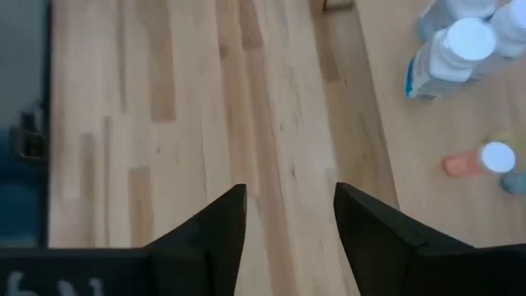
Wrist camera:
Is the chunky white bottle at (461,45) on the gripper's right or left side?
right
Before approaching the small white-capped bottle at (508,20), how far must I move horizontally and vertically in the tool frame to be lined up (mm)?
right 200 millimetres, then up 81 millimetres
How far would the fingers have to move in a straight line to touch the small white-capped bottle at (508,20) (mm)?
268 millimetres
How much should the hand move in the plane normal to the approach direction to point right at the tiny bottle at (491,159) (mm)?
right 184 millimetres, then down 31 millimetres
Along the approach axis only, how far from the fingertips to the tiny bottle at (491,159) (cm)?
11.5 centimetres
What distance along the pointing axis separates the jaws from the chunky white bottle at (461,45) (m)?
0.145 metres
